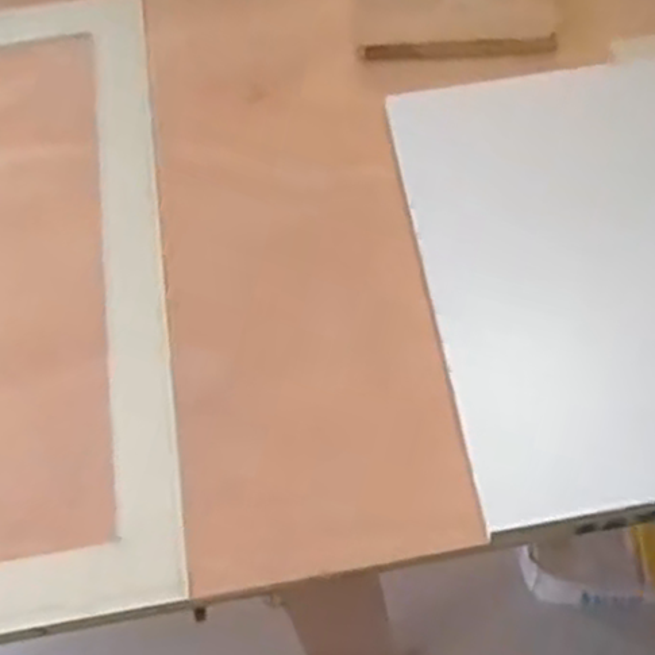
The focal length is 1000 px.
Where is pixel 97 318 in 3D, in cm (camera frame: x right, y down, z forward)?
(-19.6, -0.5, 90.3)

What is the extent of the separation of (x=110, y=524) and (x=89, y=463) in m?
0.060

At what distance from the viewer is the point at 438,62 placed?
1.041 m

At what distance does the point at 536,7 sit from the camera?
1.054 metres

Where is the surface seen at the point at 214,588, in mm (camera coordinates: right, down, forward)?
(-83, 194, 736)

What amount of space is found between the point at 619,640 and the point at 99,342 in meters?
0.931

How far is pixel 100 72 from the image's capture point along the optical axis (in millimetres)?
1093

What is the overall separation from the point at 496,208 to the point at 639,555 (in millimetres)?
731

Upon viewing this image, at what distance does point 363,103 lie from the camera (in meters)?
1.045

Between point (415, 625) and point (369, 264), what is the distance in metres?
0.762

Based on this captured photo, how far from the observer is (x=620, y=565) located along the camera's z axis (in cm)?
142.6

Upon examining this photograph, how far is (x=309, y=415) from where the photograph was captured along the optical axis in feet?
2.762

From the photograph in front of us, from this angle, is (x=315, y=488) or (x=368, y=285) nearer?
(x=315, y=488)

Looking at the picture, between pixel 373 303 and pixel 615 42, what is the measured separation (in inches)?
16.47

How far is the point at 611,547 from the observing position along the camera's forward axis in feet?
4.714

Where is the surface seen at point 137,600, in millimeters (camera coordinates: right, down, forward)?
(-138, 201, 734)

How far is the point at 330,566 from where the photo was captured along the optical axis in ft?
2.458

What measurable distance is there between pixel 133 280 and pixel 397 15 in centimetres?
42.4

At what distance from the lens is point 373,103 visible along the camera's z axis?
3.416 feet
